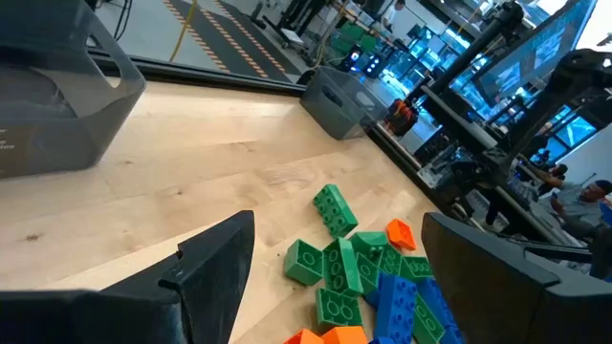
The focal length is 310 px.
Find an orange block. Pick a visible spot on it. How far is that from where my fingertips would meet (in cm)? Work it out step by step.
Where the fingertips would meet: pixel (337, 229), depth ≈ 11.0 cm
Orange block: pixel (398, 229), depth ≈ 47.4 cm
Ahead = object depth - fingertip depth = 47.4 - 11.0 = 36.4 cm
Right of the fingertips ≈ 12.7 cm
Down from the fingertips ≈ 6.5 cm
Distance = sqrt(ahead^2 + right^2 + down^2) = sqrt(36.4^2 + 12.7^2 + 6.5^2) = 39.1 cm
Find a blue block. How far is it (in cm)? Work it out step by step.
Pixel: (398, 290)
Opposite edges: (378, 308), (413, 311)
Apparent size = sqrt((413 - 378)^2 + (311 - 308)^2) = 35 px
Actual size ≈ 3.7 cm
Depth = focal length * actual size / apparent size = 310 * 3.7 / 35 = 32.8 cm
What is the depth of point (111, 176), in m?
0.257
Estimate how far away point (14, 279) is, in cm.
17.3
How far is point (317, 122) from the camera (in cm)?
64.2
